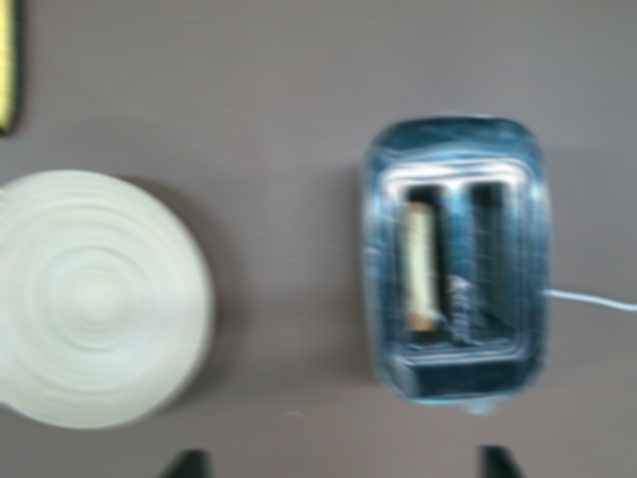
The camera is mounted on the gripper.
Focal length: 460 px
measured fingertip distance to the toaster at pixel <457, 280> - 10.0 in.
